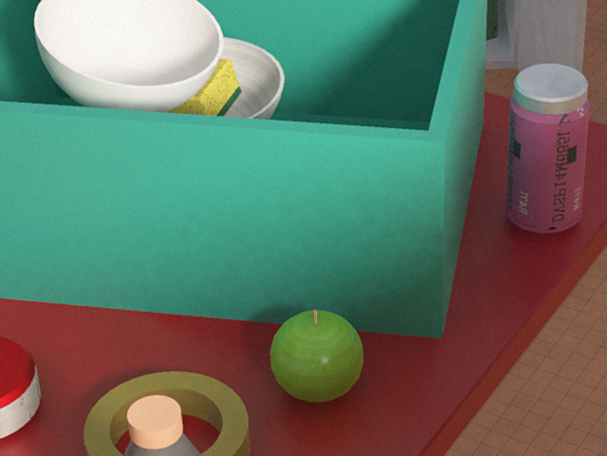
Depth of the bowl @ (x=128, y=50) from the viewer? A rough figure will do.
1.3m

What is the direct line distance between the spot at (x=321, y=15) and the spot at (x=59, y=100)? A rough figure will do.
0.3m

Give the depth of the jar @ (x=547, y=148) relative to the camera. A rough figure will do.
1.2m

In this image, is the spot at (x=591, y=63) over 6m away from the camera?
No

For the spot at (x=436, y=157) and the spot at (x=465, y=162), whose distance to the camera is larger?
The spot at (x=465, y=162)

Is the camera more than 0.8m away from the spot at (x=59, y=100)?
Yes

